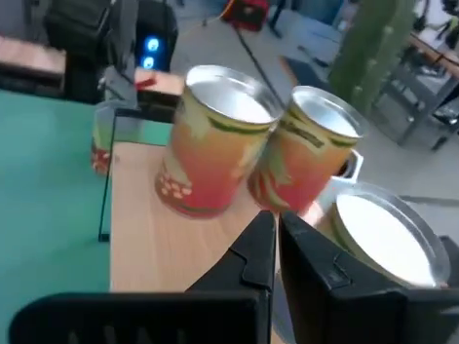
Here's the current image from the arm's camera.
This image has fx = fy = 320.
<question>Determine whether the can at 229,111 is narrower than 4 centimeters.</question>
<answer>no</answer>
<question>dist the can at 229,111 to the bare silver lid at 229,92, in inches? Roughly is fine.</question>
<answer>~1 inch</answer>
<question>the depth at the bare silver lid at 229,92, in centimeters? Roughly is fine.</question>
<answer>~21 centimeters</answer>
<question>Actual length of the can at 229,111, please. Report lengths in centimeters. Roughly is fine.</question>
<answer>~11 centimeters</answer>
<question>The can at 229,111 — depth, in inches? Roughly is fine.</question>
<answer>~8 inches</answer>
